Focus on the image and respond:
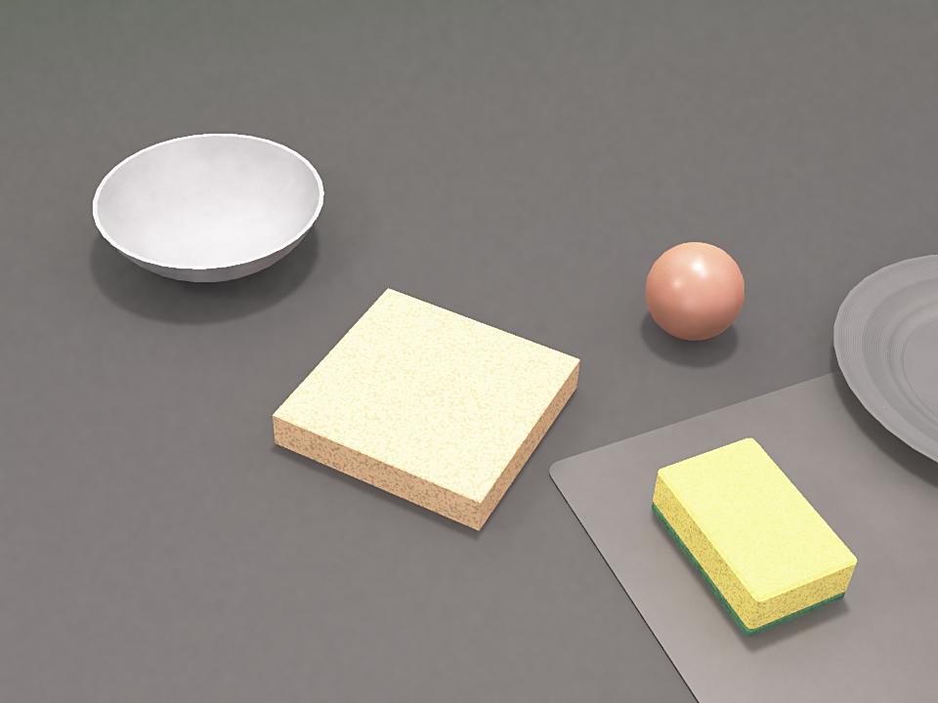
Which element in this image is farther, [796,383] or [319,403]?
[796,383]

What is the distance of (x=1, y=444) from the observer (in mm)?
816

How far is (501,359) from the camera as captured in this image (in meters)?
0.847

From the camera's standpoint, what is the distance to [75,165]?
1.037m

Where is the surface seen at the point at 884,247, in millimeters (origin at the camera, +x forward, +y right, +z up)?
(990, 313, 78)

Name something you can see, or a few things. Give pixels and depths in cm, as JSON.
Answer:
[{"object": "sponge", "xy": [751, 536], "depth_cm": 73.2}, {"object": "bowl", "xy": [208, 206], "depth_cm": 99.4}]

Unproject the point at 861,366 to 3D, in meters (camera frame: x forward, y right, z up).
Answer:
(0.868, 0.259, -0.010)

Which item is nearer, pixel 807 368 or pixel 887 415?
pixel 887 415

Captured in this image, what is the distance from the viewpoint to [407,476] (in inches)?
30.58

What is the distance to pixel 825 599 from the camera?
734 mm

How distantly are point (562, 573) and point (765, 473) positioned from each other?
0.133m

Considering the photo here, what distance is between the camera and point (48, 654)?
705mm

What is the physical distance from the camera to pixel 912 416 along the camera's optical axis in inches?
33.04

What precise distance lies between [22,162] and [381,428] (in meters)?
0.430

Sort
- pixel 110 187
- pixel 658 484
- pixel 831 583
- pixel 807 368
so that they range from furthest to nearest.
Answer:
1. pixel 110 187
2. pixel 807 368
3. pixel 658 484
4. pixel 831 583

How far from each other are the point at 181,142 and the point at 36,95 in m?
0.199

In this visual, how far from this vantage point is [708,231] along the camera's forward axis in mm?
997

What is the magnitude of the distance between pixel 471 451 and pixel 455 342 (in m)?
0.098
